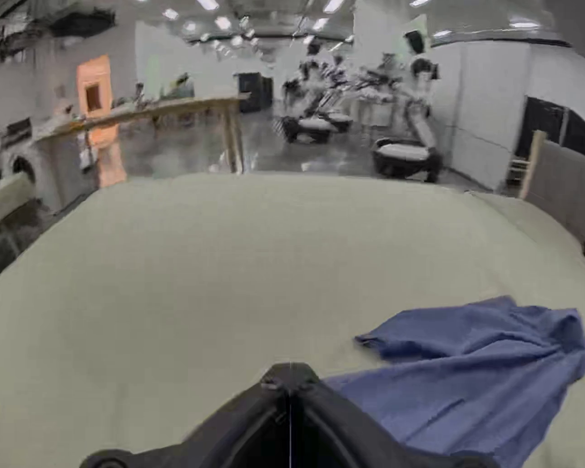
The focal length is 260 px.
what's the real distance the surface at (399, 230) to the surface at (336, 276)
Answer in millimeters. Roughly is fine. 265
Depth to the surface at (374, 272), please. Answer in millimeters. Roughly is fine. 479
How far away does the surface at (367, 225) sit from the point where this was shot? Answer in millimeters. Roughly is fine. 642
